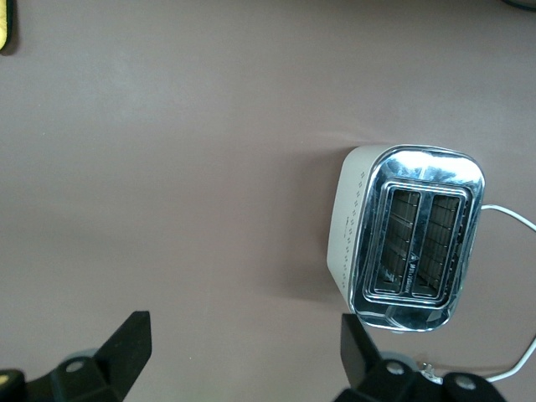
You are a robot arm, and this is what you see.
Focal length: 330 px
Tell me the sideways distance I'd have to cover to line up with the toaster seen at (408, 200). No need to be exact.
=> The arm's lateral step to align the jaws with the toaster seen at (408, 200) is 20 cm right.
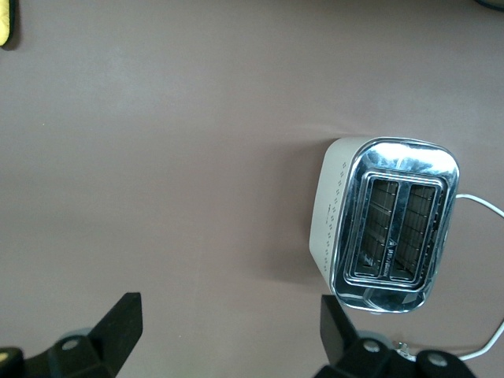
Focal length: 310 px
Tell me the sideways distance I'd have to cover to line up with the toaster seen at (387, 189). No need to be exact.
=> The arm's lateral step to align the jaws with the toaster seen at (387, 189) is 20 cm right.
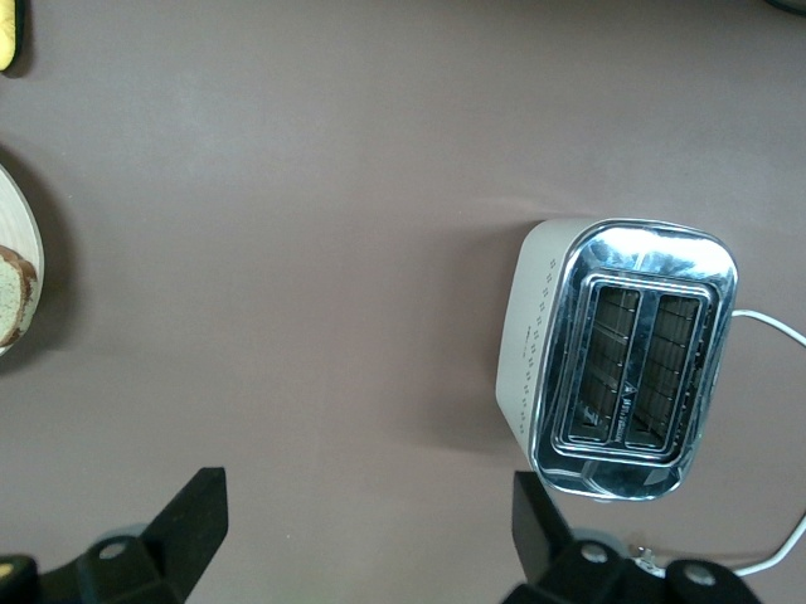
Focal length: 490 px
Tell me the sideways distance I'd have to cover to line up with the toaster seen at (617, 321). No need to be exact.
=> The arm's lateral step to align the jaws with the toaster seen at (617, 321) is 20 cm right.
